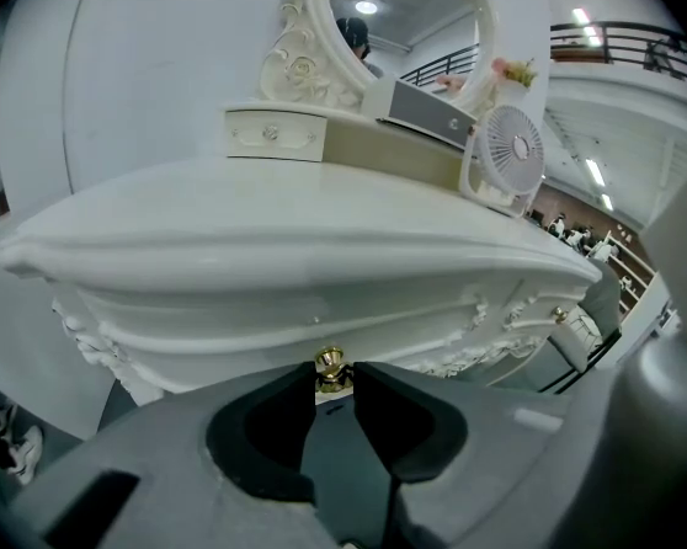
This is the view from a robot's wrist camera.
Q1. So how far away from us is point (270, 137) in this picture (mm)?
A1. ~244 mm.

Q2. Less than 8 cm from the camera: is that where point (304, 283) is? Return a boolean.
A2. True

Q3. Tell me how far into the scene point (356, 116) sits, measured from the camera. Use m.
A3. ~0.256 m.

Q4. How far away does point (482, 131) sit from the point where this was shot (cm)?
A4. ~19.9 cm.

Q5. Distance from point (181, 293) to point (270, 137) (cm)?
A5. ~30.4 cm.

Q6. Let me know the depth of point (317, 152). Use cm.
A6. ~28.6 cm.

